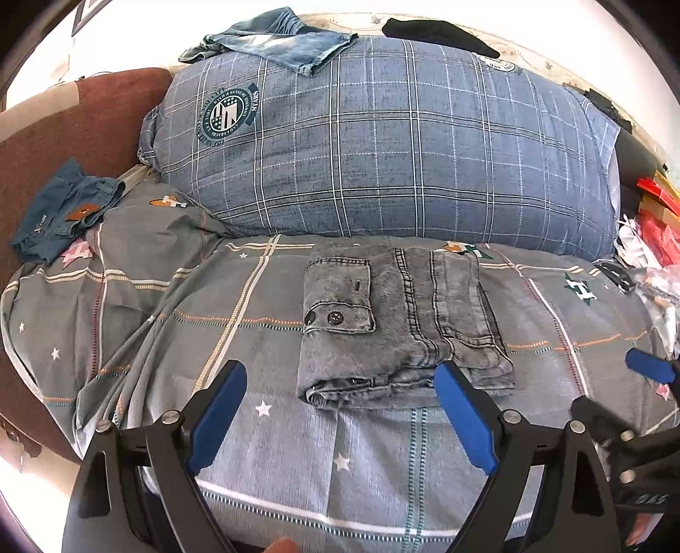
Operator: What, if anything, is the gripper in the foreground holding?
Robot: The gripper is not holding anything.
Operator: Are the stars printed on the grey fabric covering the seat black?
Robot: No, they are white.
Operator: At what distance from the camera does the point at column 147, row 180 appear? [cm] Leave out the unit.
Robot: 47.8
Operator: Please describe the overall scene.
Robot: A sofa or bed is covered with a grey patterned fabric, and a large blue plaid cushion or bundle rests along the back. A folded grey denim garment lies in the middle, with blue denim items at the left and on top of the blue bundle. Black gripper arms with blue pads are visible in the foreground, and assorted bags and red items are at the right.
